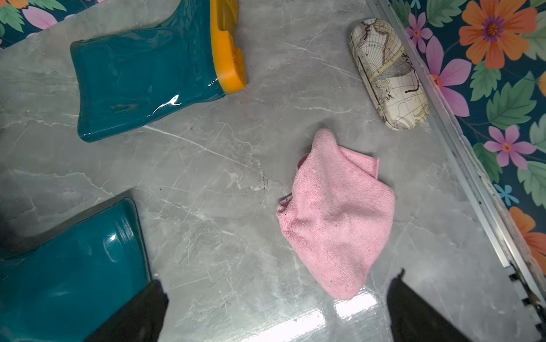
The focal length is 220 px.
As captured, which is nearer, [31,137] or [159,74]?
[159,74]

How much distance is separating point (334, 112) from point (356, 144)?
0.056m

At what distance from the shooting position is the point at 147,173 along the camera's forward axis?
0.358 meters

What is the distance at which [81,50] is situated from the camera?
0.350m

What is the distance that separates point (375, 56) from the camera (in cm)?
31.1

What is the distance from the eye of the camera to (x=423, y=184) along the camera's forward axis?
32.0 centimetres

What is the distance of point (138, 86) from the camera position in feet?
1.114

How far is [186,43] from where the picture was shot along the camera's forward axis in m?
0.325

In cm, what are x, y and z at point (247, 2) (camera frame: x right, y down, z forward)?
(-4.4, -27.1, 38.1)

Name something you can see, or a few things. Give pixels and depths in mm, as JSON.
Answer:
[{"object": "map-printed case", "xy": [389, 73], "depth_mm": 308}, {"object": "pink cloth", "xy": [337, 218], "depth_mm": 294}]

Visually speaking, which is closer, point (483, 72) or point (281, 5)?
point (483, 72)

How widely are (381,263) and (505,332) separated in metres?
0.158

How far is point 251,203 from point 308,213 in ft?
0.298

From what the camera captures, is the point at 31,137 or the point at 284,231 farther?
the point at 31,137

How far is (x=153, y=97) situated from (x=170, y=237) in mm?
201

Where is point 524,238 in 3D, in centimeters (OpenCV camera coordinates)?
(32.7, 8.2, 30.4)

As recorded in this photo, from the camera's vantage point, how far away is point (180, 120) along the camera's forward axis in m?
0.364

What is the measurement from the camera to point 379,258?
0.311 m
